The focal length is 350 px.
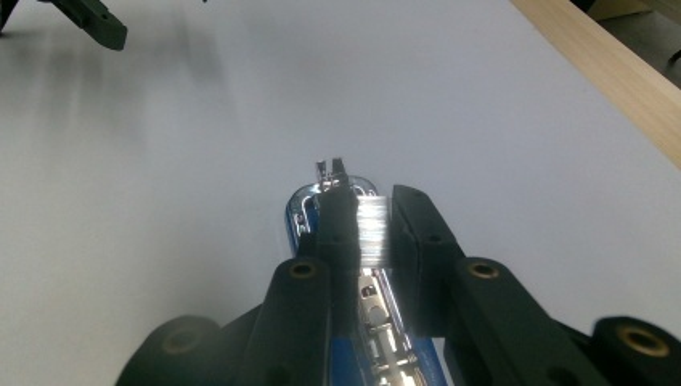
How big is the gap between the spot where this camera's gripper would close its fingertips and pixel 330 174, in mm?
82

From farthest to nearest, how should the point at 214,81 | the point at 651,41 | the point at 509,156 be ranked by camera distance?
the point at 651,41 > the point at 214,81 > the point at 509,156

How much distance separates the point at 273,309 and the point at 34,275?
209 millimetres

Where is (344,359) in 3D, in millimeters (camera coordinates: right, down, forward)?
(2, 73, 153)

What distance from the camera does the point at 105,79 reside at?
0.955 feet

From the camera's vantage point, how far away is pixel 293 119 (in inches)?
10.32

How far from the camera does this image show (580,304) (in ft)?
0.597

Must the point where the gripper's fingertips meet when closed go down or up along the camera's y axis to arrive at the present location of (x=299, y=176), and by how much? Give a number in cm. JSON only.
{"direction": "up", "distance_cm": 2.0}

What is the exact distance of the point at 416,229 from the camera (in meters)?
0.083

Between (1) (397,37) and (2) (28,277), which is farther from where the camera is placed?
(1) (397,37)

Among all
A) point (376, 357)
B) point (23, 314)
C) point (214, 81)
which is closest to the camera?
point (376, 357)

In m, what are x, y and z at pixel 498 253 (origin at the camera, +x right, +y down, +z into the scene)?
(0.092, 0.034, 0.199)

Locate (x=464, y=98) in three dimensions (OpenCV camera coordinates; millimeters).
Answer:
(99, -75, 273)

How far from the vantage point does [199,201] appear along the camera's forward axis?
22.1cm

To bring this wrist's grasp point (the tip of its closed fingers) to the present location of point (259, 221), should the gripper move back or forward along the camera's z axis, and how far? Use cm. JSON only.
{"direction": "forward", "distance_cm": 10.1}

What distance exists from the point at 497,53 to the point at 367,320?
0.268m

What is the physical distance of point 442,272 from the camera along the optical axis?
0.252ft

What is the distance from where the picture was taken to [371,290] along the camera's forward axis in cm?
15.7

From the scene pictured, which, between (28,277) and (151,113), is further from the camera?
(151,113)

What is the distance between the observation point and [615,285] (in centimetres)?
18.7

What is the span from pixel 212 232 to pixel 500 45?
0.951 feet

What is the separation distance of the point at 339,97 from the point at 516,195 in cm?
14.7

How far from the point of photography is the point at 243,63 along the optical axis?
0.989 ft

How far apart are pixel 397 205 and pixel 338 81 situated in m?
0.213

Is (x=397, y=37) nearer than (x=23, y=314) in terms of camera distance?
No

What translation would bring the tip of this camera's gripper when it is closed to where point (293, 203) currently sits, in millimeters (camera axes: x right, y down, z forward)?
(-36, -3, 91)

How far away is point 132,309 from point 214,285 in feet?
0.141
